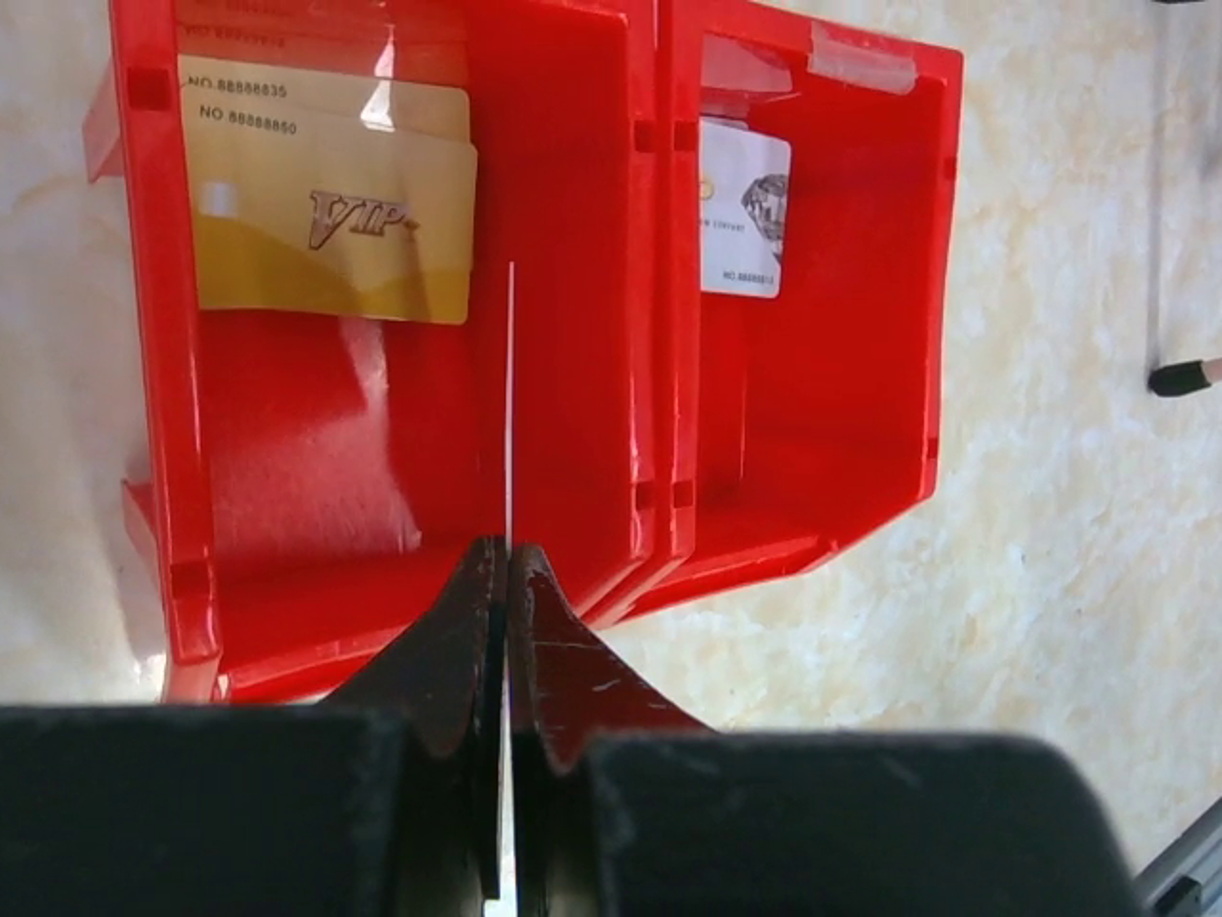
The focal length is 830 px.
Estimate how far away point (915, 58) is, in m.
0.238
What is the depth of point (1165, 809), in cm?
61.4
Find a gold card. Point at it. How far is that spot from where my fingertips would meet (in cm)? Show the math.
Where the fingertips would meet: at (504, 566), depth ≈ 14.9 cm
Gold card: at (331, 199), depth ≈ 22.8 cm
Ahead = object depth - fingertip depth = 22.8 - 14.9 = 7.9 cm
Right of the fingertips ≈ -4.8 cm
Down from the fingertips ≈ -9.1 cm
Distance = √(ahead² + right² + down²) = √(7.9² + (-4.8)² + (-9.1)²) = 13.0 cm
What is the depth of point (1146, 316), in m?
0.490
